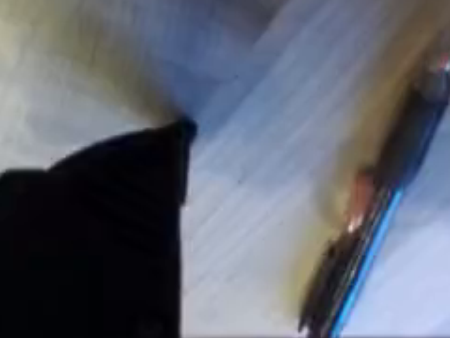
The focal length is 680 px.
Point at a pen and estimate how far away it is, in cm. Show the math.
Position in the image: (383, 181)
Endpoints: (356, 177), (400, 198)
Apparent size = √((400 - 356)² + (198 - 177)²) = 49 px
True size ≈ 1.5 cm
Depth = focal length × true size / apparent size = 680 × 1.5 / 49 = 20.8 cm
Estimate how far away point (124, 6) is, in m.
0.178
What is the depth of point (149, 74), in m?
0.191
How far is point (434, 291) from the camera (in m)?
0.251
